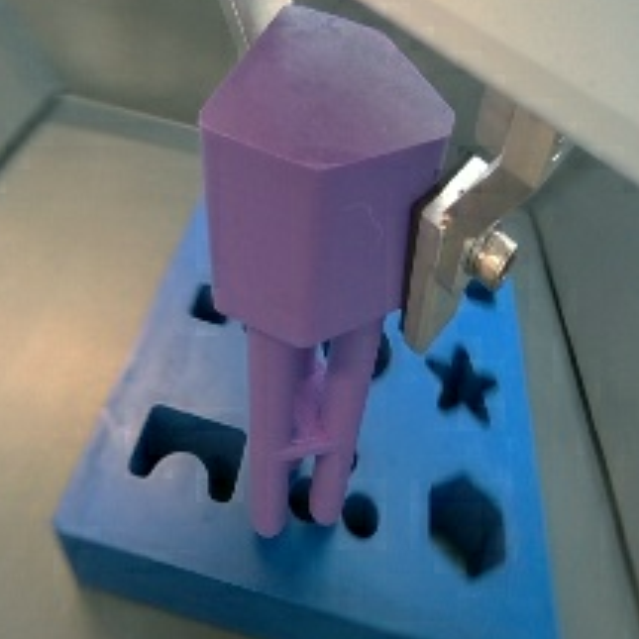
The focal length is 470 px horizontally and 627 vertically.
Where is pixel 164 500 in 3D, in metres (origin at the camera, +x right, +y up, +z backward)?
(-0.071, -0.062, -0.212)

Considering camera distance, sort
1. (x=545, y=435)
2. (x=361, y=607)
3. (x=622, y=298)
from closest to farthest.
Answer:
1. (x=361, y=607)
2. (x=545, y=435)
3. (x=622, y=298)

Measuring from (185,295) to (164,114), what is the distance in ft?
0.840

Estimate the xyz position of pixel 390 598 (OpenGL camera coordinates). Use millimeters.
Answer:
(32, -94, -203)

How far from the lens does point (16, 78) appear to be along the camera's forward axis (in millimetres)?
432

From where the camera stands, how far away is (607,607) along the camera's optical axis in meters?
0.266

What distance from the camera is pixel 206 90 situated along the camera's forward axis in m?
0.465

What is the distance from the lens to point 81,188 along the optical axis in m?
0.397

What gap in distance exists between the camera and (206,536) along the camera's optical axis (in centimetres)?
20.6

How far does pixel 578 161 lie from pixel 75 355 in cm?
47.5

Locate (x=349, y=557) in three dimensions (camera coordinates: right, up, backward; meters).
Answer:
(0.014, -0.082, -0.210)

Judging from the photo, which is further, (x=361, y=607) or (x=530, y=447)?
(x=530, y=447)

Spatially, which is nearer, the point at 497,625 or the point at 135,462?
the point at 497,625

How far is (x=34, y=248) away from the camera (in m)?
0.352

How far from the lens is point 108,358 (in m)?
0.309

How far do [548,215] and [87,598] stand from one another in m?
0.458

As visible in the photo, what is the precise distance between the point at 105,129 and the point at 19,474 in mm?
279

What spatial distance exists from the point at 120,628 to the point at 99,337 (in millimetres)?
149

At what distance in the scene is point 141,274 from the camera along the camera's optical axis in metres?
0.354

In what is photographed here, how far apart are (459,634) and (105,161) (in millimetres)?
397

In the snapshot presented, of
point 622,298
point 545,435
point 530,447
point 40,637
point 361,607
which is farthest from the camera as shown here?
point 622,298

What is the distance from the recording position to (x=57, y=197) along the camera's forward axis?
15.20 inches

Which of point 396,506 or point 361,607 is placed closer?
point 361,607
